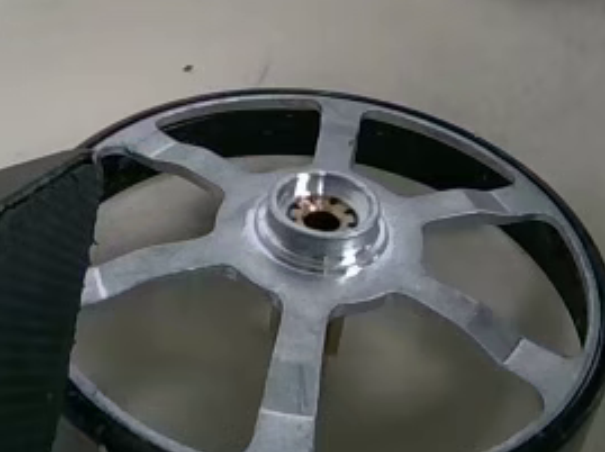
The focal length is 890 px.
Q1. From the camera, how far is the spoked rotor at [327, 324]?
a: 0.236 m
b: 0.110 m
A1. b

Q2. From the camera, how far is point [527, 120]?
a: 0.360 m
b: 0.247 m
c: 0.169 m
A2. c

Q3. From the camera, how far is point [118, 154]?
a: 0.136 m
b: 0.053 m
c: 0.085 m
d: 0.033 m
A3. a

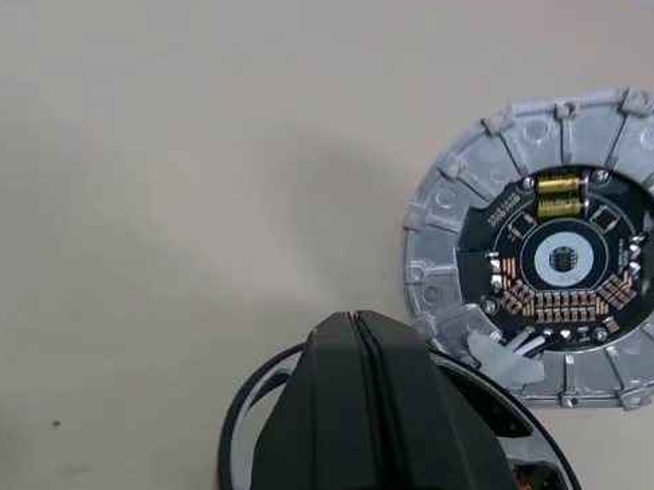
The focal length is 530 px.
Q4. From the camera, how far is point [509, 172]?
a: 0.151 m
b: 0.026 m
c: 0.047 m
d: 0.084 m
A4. a

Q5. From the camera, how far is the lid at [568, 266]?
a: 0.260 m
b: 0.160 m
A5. b

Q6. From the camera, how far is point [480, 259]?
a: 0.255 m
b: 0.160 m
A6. b

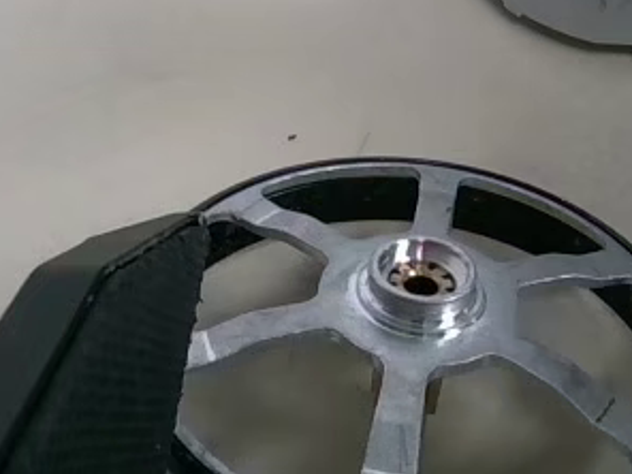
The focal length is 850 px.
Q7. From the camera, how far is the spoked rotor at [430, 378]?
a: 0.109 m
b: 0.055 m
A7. a

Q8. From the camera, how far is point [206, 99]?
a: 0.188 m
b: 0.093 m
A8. a

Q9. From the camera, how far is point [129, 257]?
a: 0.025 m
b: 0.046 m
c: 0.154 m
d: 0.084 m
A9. d

